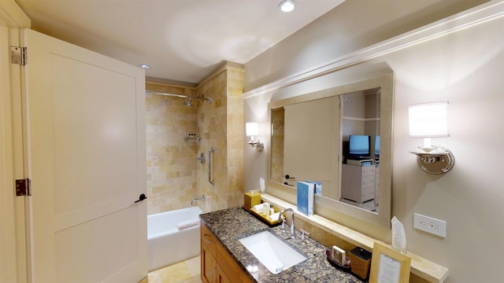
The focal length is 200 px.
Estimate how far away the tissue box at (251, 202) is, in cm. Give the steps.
Edge pixels: (243, 201), (261, 201)
Real size ~ 19.0 cm
Size in pixels = 261 - 243 = 18 px
Distance from the camera = focal length * real size / size in pixels = 200 * 19.0 / 18 = 211.1 cm
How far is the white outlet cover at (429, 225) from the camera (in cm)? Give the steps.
Edge pixels: (413, 220), (446, 230)
Real size ~ 18.0 cm
Size in pixels = sqrt((446 - 413)**2 + (230 - 220)**2) = 34 px
Distance from the camera = focal length * real size / size in pixels = 200 * 18.0 / 34 = 105.9 cm
